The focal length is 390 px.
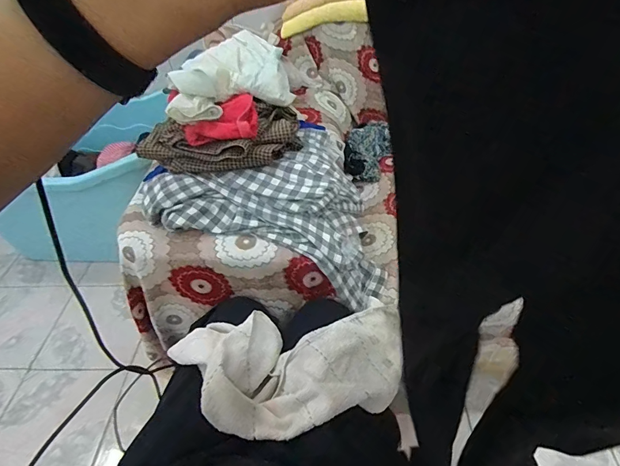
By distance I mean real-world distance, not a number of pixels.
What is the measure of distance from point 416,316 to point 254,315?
26.5cm

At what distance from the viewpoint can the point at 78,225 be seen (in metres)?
1.170

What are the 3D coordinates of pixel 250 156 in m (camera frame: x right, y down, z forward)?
(-0.112, -0.145, 0.731)

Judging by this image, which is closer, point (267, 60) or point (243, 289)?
point (243, 289)

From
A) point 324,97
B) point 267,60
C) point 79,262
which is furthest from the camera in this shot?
point 79,262

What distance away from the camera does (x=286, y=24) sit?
1109 mm

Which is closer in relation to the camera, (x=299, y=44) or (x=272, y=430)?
(x=272, y=430)

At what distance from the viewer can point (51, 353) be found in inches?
45.60

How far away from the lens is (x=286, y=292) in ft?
2.392

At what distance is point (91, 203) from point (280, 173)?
682mm

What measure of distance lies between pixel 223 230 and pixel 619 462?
101.3 centimetres

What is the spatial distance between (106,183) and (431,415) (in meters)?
0.985

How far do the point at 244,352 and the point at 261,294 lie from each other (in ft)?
0.581

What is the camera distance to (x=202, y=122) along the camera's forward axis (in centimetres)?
74.7

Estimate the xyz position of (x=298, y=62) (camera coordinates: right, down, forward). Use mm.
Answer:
(-33, -498, 1130)

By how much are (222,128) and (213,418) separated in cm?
50.6

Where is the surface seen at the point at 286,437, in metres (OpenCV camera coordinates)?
(-0.031, 0.269, 0.509)

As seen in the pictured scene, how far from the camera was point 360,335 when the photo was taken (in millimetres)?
633

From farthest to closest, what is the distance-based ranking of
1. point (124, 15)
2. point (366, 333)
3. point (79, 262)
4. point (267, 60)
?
1. point (79, 262)
2. point (267, 60)
3. point (366, 333)
4. point (124, 15)

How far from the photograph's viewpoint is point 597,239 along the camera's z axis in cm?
43.1

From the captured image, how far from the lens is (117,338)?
118.6 cm

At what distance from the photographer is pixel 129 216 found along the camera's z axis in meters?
0.781
